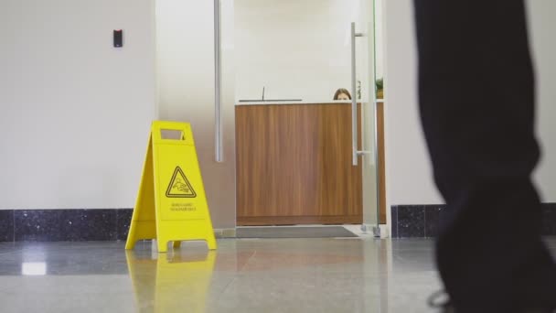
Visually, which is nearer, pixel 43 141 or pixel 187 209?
pixel 187 209

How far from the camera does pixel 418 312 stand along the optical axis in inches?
49.5

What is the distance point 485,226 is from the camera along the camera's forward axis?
55 centimetres

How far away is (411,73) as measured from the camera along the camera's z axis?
11.8 ft

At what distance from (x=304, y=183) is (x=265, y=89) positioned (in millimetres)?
2459

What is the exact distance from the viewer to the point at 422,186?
3506 millimetres

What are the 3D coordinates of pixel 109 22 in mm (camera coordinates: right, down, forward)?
(-958, -761, 3633)

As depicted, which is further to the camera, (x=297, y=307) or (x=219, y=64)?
(x=219, y=64)

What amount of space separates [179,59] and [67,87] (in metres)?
0.71

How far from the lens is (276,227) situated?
196 inches

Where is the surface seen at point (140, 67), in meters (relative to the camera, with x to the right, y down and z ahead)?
(-0.78, -0.51, 3.63)

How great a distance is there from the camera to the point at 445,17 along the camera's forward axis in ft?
1.90

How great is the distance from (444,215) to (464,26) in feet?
0.57

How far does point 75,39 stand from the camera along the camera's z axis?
12.0 ft

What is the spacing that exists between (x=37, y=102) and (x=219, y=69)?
1.08 meters

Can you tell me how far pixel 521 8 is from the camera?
0.56 metres

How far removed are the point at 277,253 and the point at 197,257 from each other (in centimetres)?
36

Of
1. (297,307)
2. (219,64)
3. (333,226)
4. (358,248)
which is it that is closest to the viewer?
(297,307)

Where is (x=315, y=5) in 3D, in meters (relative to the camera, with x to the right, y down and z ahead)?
(0.43, -1.76, 7.43)

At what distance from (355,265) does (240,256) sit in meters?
0.60

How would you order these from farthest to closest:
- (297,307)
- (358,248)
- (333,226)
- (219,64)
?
(333,226) → (219,64) → (358,248) → (297,307)

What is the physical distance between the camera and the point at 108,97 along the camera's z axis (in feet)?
11.9

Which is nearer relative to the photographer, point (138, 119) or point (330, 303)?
point (330, 303)
